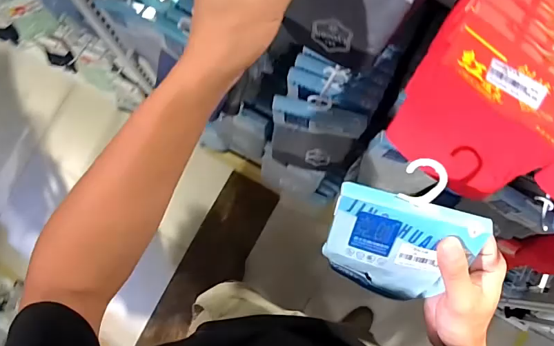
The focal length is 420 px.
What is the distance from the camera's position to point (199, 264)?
1622mm

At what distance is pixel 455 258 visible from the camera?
295 mm

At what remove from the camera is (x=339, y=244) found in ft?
1.116

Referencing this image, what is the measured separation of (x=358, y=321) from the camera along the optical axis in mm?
1521

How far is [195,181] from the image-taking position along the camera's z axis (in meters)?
1.517

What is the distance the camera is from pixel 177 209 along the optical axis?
4.993ft

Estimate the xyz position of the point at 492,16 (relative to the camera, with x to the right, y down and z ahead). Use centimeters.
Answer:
(14.1, -10.5, 24.0)

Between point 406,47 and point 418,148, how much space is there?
243 mm

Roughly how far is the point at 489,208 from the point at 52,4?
2.913ft

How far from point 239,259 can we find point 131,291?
1.591 ft

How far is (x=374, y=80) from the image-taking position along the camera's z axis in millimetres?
541

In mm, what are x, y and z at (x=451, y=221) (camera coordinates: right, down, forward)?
(131, 36, 296)

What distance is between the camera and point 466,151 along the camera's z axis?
0.337 metres

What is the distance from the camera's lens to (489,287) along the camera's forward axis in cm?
31.0

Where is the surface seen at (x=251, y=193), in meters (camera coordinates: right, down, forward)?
(-0.098, 0.076, 1.600)
